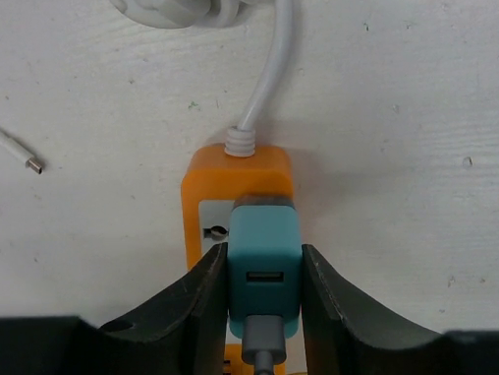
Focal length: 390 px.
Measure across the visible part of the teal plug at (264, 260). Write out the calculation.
Real span ~ 4.6 cm
Opposite edges: (264, 197), (264, 314)
Apparent span = 314 - 197 = 117 px
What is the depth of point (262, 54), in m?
0.17
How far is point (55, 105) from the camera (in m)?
0.20
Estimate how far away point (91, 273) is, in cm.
24.8
